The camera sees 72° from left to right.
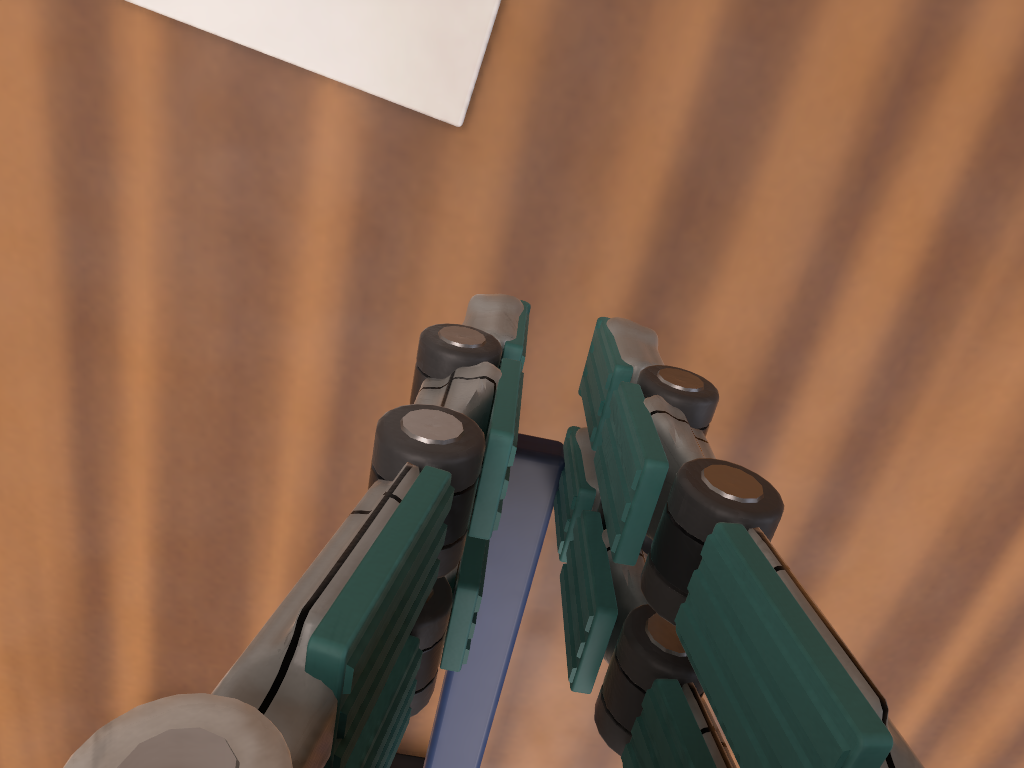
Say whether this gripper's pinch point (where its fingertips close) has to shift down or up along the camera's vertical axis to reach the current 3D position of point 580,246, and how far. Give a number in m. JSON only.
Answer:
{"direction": "up", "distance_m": 0.058}

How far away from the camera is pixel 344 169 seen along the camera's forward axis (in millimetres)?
229

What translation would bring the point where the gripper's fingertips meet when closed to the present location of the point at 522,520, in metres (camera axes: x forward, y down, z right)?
(0.021, 0.020, -0.004)

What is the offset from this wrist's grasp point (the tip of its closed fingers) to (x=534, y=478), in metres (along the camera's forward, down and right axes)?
(0.016, 0.010, -0.001)

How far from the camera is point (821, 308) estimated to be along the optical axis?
0.244m

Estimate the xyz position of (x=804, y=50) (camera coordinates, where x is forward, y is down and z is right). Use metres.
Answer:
(0.211, -0.099, 0.087)

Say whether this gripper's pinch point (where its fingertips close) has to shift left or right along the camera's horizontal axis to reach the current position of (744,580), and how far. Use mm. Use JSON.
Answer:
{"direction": "right", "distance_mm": 21}

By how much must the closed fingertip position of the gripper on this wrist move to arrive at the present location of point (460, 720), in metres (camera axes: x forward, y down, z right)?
(0.050, 0.082, -0.021)

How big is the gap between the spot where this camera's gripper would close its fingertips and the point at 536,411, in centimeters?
11.6

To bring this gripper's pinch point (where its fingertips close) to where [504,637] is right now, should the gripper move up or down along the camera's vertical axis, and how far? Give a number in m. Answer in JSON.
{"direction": "down", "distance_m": 0.054}

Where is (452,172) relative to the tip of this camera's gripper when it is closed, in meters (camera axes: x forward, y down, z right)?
(0.080, -0.081, -0.026)

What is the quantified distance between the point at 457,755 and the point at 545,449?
103mm

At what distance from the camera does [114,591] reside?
308 mm

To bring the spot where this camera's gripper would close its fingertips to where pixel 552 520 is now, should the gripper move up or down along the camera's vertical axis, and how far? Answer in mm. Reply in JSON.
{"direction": "down", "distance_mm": 43}

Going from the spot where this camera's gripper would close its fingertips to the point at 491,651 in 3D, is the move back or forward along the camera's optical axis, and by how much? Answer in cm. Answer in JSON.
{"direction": "forward", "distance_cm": 3.9}

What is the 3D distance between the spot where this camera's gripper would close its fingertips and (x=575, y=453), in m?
0.012

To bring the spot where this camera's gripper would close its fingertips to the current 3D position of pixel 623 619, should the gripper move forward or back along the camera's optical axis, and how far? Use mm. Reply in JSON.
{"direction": "back", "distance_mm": 26}

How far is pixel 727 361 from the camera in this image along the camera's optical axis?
0.254m
